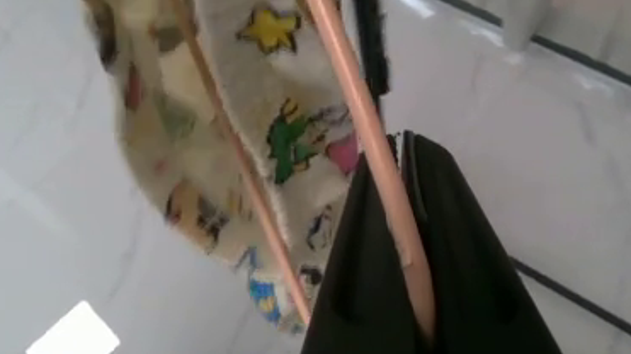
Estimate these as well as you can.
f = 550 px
(1) How far back from the lens is pixel (38,17)? In cm, please. Return JSON.
Solution: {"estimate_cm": 187}
(2) How far back from the lens is pixel (121,254)? In cm, please. Return JSON.
Solution: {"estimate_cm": 132}
(3) How far back from the lens is pixel (580,118)? In cm, please. Return JSON.
Solution: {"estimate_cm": 132}
